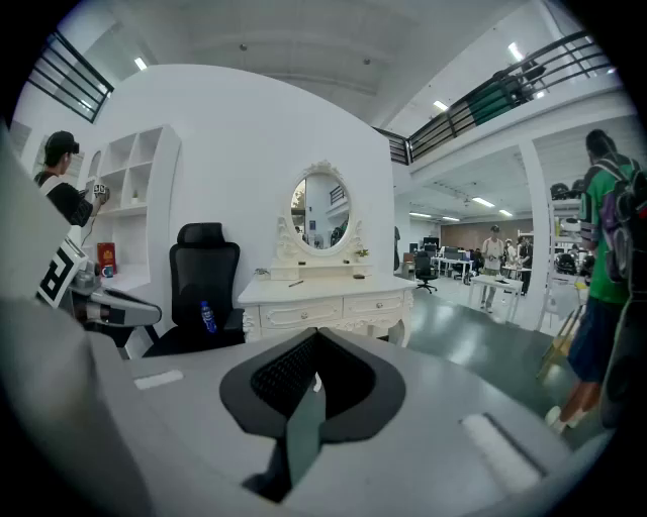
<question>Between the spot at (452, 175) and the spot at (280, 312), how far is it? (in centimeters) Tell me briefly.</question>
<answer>The distance from the spot at (280, 312) to the spot at (452, 175) is 376.8 centimeters.</answer>
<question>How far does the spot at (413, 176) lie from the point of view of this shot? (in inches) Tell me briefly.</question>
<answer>Measured from the camera, the spot at (413, 176) is 113.7 inches away.</answer>
